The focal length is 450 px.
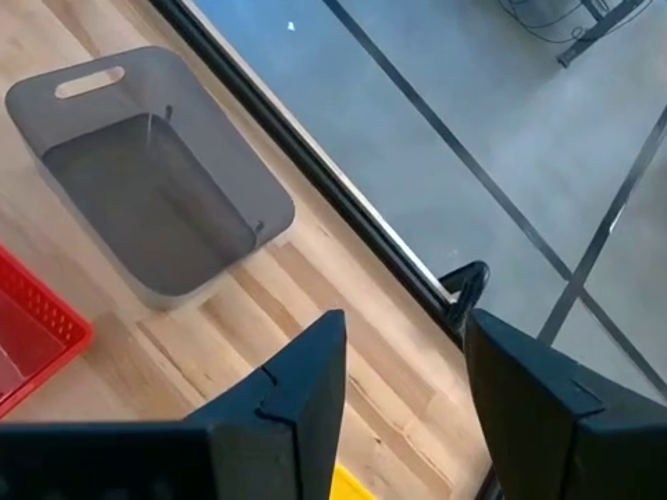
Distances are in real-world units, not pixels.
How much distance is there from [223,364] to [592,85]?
3.25 m

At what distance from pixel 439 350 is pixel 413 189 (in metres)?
1.38

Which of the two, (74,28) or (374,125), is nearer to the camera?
(74,28)

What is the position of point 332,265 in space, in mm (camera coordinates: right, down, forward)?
(0, 17, 492)

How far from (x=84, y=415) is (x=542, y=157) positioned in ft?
7.97

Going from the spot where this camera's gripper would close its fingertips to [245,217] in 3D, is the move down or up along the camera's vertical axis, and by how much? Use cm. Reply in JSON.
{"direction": "up", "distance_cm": 5.2}

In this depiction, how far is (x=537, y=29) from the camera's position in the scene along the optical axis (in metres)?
2.73

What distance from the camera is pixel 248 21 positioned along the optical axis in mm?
1767

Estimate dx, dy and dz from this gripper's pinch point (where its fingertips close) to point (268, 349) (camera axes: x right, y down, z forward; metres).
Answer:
(-0.079, 0.075, 0.322)

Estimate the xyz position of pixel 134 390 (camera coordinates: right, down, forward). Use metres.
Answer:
(-0.159, 0.113, 0.372)

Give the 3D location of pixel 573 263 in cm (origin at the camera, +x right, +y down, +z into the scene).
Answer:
(116.8, 6.4, 211.1)

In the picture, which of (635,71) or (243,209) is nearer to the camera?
(243,209)

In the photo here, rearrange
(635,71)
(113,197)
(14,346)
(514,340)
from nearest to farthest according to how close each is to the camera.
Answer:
(514,340)
(14,346)
(113,197)
(635,71)

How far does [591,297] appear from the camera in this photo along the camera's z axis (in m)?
2.07

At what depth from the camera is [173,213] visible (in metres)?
0.44

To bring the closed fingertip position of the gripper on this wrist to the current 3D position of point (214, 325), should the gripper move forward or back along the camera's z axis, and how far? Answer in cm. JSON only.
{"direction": "forward", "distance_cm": 31.0}

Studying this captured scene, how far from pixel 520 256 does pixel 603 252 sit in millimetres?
643

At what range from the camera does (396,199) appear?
1765mm

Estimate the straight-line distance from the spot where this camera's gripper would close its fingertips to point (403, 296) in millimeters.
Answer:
415

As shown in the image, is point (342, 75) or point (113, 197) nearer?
point (113, 197)

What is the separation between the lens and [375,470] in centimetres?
43.0

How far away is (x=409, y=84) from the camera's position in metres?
2.05

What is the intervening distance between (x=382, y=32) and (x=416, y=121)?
48.9cm

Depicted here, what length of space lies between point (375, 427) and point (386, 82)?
1.81 m

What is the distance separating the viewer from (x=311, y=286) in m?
0.47

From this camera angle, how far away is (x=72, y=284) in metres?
0.38

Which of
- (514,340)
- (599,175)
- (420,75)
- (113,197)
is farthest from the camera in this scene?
(599,175)
